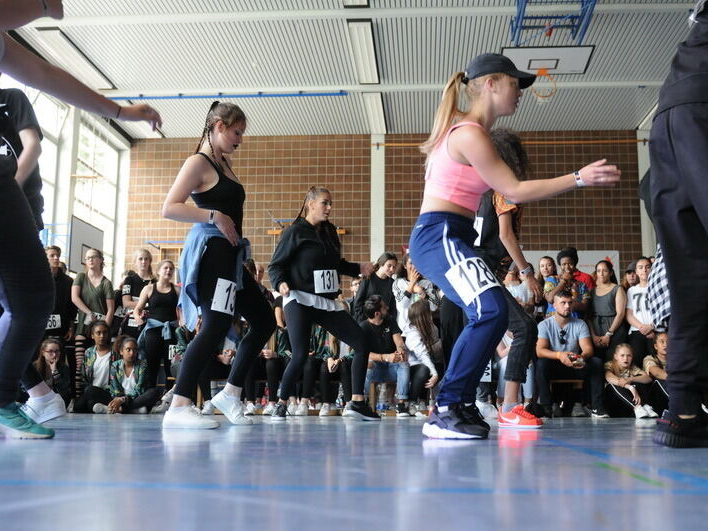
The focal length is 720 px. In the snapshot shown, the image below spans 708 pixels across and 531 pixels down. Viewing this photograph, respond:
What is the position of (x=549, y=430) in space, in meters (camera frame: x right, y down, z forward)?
(0.92, 0.77, 3.35)

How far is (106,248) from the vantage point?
14.1 metres

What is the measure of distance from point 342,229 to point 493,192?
986 cm

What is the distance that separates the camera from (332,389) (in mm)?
6961

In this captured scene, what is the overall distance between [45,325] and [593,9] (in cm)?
888

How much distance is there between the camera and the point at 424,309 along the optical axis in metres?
6.76

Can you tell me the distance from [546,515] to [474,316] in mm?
1713

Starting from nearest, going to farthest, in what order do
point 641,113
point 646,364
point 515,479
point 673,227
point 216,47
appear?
point 515,479 < point 673,227 < point 646,364 < point 216,47 < point 641,113

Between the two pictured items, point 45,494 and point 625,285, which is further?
point 625,285

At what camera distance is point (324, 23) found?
10124 millimetres

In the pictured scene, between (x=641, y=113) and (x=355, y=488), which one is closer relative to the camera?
(x=355, y=488)

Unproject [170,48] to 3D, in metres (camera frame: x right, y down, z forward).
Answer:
(-2.77, -3.27, 10.86)

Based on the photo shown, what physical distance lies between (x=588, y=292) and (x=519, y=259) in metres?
3.93

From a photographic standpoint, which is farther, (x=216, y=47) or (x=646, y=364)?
(x=216, y=47)

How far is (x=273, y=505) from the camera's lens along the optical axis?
3.28 feet

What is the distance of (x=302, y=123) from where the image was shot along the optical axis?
13.9 m

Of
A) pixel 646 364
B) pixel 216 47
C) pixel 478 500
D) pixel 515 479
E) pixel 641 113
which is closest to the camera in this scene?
pixel 478 500

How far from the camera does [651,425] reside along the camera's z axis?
398 centimetres

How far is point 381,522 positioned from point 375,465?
71cm

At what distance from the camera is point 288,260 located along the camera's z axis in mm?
4534

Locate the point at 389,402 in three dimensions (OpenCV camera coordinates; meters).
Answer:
(0.36, 1.39, 7.26)

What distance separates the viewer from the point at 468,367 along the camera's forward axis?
2.62 m

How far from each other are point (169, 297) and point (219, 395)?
11.8ft
